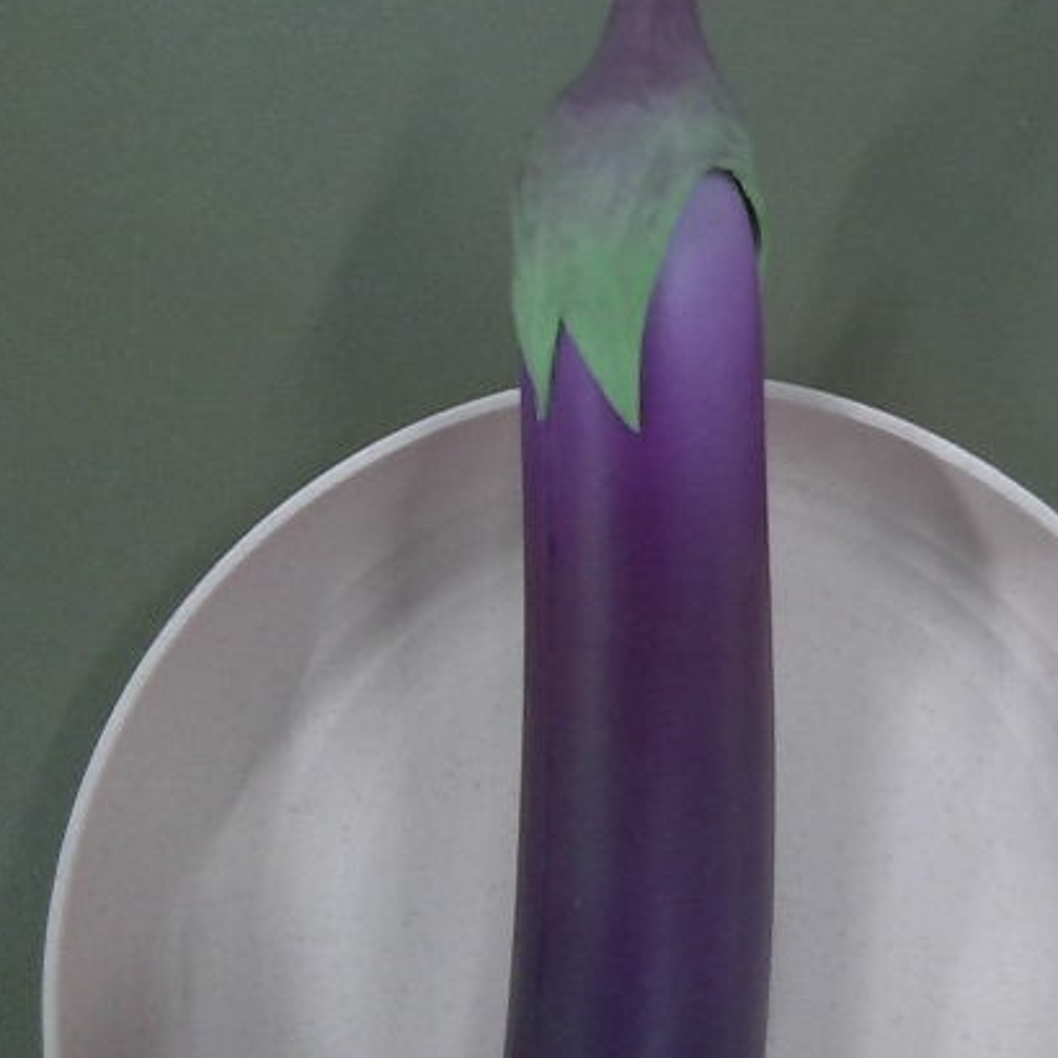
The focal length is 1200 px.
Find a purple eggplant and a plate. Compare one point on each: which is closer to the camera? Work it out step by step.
Purple eggplant: pixel (646, 827), depth ≈ 16.8 cm
Plate: pixel (1030, 868), depth ≈ 20.7 cm
Depths: 16.8 < 20.7
Closer: purple eggplant
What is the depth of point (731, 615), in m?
0.167
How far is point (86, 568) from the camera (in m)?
0.232
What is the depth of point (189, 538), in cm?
23.1
